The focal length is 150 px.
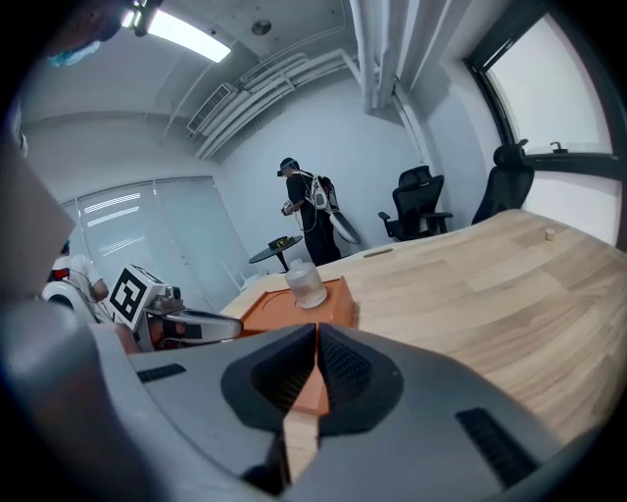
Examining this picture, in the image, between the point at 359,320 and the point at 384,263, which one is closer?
the point at 359,320

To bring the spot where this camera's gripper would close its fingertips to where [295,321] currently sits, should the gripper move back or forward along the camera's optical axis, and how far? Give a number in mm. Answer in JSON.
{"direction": "forward", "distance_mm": 161}

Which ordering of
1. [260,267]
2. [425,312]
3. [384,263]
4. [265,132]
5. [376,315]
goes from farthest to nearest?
[260,267] → [265,132] → [384,263] → [376,315] → [425,312]

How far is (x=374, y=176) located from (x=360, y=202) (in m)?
0.399

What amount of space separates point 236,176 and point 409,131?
267.9cm

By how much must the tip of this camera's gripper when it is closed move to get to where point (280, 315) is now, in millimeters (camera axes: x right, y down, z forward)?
(-69, 87, 196)

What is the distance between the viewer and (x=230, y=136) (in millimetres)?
1865

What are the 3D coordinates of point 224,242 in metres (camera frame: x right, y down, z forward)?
(-1.532, -0.139, 2.270)

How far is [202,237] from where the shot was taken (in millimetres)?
1925

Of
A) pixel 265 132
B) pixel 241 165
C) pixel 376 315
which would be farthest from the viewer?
pixel 241 165

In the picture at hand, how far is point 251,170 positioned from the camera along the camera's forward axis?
2.194 metres

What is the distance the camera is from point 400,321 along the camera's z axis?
244 millimetres

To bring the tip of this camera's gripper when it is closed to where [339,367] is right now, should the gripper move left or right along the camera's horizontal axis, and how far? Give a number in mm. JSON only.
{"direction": "right", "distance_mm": 22}

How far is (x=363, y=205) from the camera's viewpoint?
194.8 cm

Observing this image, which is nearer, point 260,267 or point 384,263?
point 384,263

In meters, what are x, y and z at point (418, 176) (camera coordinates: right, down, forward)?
(0.858, -0.614, 1.006)

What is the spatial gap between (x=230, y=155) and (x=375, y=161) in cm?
247.4

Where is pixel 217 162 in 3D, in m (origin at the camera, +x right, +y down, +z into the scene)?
(-1.906, -1.734, 2.328)

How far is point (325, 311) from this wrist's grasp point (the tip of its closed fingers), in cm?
16.7

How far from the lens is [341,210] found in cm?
206.2

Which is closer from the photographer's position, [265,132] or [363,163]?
[363,163]

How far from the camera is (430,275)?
12.30 inches

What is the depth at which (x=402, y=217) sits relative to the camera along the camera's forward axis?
49.25 inches

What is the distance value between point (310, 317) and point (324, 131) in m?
2.332

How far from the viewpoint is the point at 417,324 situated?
21.8 cm

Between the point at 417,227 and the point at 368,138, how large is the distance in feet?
4.417

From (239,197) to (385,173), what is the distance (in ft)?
7.791
